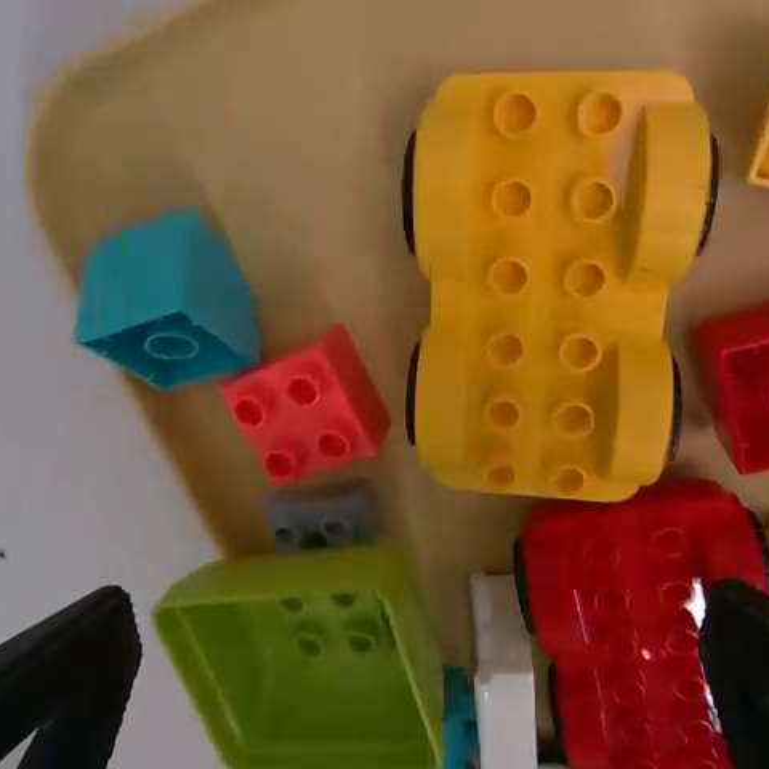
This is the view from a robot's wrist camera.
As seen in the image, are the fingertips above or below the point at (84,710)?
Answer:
above
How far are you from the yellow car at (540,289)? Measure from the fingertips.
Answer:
approx. 7.4 centimeters
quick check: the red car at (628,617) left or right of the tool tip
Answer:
right
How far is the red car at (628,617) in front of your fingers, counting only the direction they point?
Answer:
approx. 5.0 centimeters
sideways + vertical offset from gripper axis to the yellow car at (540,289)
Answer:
right: 2.6 centimeters and up: 3.3 centimeters
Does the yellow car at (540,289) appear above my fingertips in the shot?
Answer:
yes
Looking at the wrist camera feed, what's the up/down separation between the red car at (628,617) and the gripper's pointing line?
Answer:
down: 5.2 centimeters
